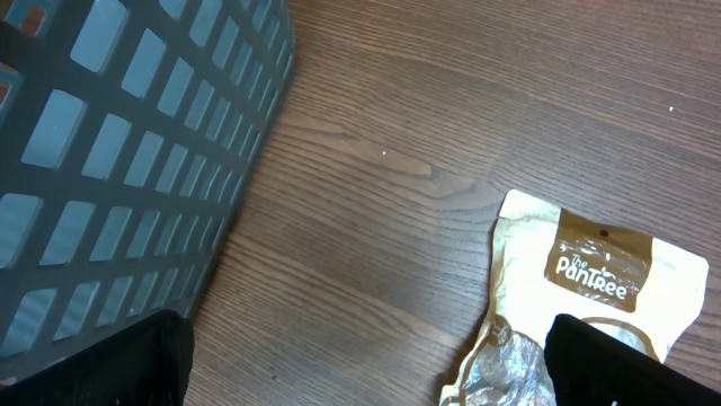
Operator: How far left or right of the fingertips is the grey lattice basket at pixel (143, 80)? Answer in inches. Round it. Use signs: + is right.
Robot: -4
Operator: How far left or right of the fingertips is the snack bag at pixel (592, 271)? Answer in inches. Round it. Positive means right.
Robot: 7
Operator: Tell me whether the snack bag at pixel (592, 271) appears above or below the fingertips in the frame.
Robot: above
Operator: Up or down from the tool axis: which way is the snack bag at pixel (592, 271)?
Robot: down
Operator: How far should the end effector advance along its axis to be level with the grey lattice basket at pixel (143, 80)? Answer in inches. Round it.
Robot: 3
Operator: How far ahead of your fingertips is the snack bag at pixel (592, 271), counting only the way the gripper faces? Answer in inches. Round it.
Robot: 6
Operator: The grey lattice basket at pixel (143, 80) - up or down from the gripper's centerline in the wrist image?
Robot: up
